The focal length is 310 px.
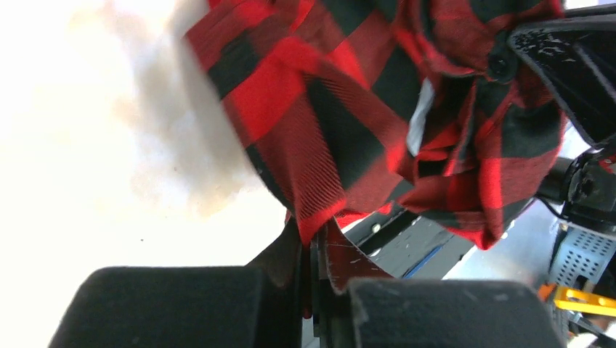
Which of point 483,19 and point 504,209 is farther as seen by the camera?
point 504,209

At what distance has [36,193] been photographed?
0.128 metres

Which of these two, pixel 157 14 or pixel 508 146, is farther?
pixel 508 146

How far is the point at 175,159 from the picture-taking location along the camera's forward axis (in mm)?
158

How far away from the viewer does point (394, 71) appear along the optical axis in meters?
0.193

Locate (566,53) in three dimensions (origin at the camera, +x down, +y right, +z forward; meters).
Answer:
(-0.063, 0.132, 0.161)

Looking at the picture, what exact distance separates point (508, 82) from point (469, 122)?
3.1 centimetres

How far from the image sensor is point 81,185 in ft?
0.448

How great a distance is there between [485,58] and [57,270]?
24.7 cm

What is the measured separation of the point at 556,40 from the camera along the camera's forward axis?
161mm

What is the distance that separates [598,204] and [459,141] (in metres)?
0.273

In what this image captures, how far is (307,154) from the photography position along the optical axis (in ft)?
0.377

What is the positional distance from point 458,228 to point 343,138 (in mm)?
159

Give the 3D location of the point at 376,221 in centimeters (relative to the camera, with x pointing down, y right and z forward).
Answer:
(4.5, 6.1, 30.0)

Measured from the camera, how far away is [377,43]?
0.184m

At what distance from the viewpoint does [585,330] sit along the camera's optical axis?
2.353 ft

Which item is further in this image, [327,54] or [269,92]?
[327,54]

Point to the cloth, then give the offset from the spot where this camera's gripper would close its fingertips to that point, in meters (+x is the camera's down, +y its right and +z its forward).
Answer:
[341,123], offset (-0.038, 0.011, -0.030)
